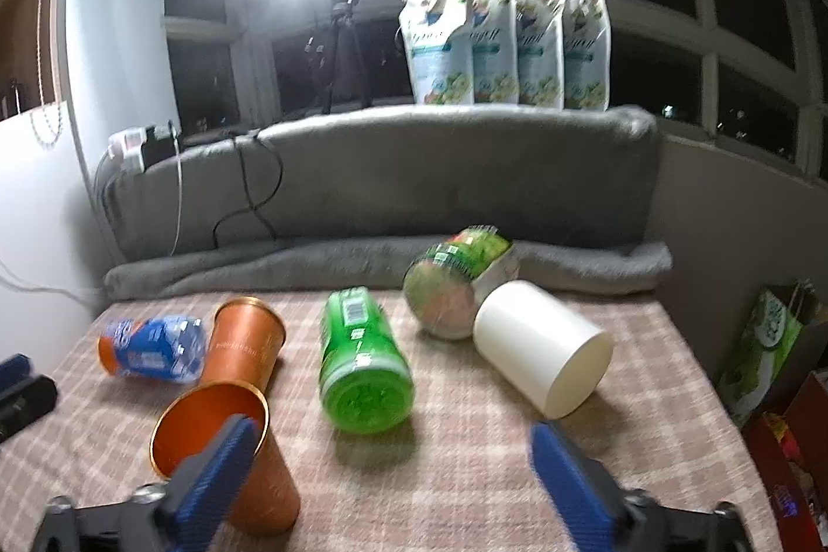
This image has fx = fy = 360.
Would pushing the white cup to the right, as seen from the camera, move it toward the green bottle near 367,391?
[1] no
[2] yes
1
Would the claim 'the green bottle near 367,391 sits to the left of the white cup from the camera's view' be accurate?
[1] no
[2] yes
2
